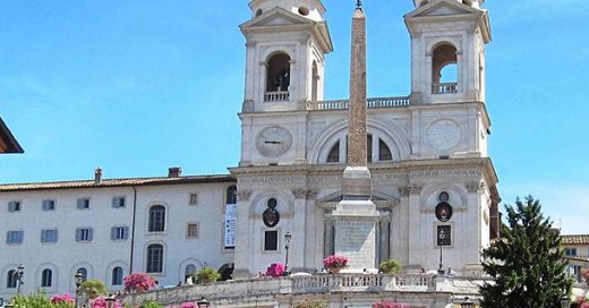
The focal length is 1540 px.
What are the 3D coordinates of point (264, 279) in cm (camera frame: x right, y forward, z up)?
(-149, 7656, -621)

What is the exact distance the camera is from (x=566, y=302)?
53370mm

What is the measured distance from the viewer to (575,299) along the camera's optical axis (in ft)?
259

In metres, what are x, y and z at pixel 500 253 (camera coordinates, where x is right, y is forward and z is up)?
(9.97, 74.64, -4.80)

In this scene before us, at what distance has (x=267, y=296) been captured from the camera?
2979 inches

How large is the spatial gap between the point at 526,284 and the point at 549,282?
1.33 meters

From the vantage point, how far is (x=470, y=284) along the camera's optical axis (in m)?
76.8

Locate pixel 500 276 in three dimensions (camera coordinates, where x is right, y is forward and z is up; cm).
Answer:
(979, 7323, -585)

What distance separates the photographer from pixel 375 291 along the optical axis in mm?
72573

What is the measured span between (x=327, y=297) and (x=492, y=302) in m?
7.69

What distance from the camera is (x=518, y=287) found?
2850 inches

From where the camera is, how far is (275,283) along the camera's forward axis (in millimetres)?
75919

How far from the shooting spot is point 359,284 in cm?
7272

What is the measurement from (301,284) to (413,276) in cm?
551

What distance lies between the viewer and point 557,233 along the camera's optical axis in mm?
76050

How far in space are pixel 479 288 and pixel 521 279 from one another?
2.56 meters
